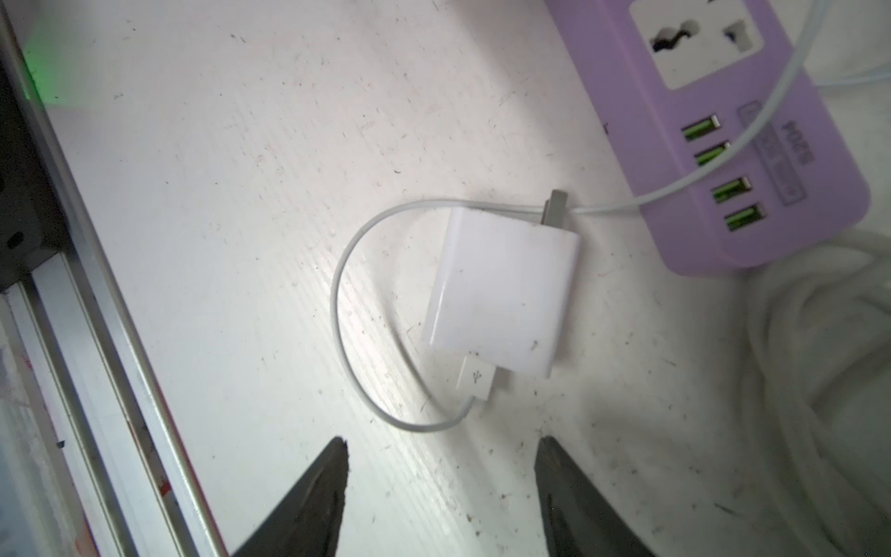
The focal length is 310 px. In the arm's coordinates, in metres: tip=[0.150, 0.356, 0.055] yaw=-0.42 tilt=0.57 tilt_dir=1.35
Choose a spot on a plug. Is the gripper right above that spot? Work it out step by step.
Plug: at (499, 296)
Where the gripper would land: (453, 403)
Gap right in the picture ~ 0.019 m
Gap up in the picture ~ 0.043 m
Picture right, in the arm's axes = (cos(yaw), sin(yaw)) = (cos(-0.42), sin(-0.42)) = (0.913, -0.408)
Picture up, in the arm's axes = (-sin(yaw), cos(yaw)) = (0.408, 0.913)
Move = gap right * picture right + gap up * picture up = 0.019 * (0.913, -0.408) + 0.043 * (0.408, 0.913) = (0.035, 0.032) m
Target = tip + move = (0.150, 0.356) + (0.035, 0.032) = (0.185, 0.388) m
Length of the move = sqrt(0.035**2 + 0.032**2) = 0.047 m
Lined up (within 0.02 m)? 0.047 >= 0.02, so no
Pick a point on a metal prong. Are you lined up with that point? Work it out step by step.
Metal prong: at (555, 205)
Where the gripper would land: (453, 403)
Gap right in the picture ~ 0.041 m
Gap up in the picture ~ 0.077 m
Picture right, in the arm's axes = (cos(yaw), sin(yaw)) = (cos(-0.42), sin(-0.42)) = (0.913, -0.408)
Picture up, in the arm's axes = (-sin(yaw), cos(yaw)) = (0.408, 0.913)
Move = gap right * picture right + gap up * picture up = 0.041 * (0.913, -0.408) + 0.077 * (0.408, 0.913) = (0.069, 0.054) m
Target = tip + move = (0.150, 0.356) + (0.069, 0.054) = (0.219, 0.410) m
Length of the move = sqrt(0.069**2 + 0.054**2) = 0.088 m
Lined up (within 0.02 m)? 0.088 >= 0.02, so no
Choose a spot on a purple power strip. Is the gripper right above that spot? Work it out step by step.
Purple power strip: at (809, 194)
Where the gripper would land: (453, 403)
Gap right in the picture ~ 0.119 m
Gap up in the picture ~ 0.074 m
Picture right, in the arm's axes = (cos(yaw), sin(yaw)) = (cos(-0.42), sin(-0.42)) = (0.913, -0.408)
Picture up, in the arm's axes = (-sin(yaw), cos(yaw)) = (0.408, 0.913)
Move = gap right * picture right + gap up * picture up = 0.119 * (0.913, -0.408) + 0.074 * (0.408, 0.913) = (0.139, 0.019) m
Target = tip + move = (0.150, 0.356) + (0.139, 0.019) = (0.289, 0.375) m
Length of the move = sqrt(0.139**2 + 0.019**2) = 0.140 m
Lined up (within 0.02 m)? 0.140 >= 0.02, so no
